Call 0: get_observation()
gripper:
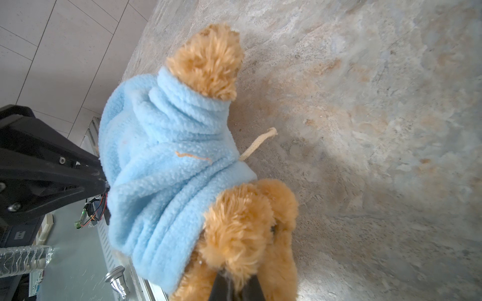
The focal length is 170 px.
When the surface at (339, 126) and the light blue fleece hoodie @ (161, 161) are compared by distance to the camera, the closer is the light blue fleece hoodie @ (161, 161).
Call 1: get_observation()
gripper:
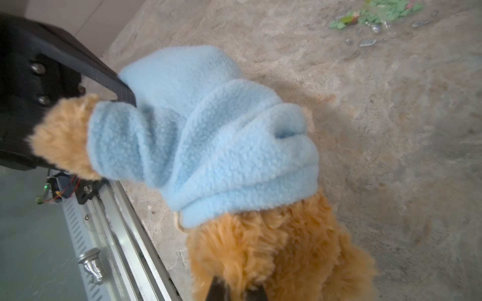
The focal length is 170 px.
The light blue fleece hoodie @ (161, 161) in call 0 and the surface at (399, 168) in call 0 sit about 18 centimetres from each other.
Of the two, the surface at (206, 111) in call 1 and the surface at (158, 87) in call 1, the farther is the surface at (158, 87) in call 1.
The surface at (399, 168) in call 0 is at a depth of 14 centimetres.
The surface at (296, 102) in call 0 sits 20 centimetres from the camera.
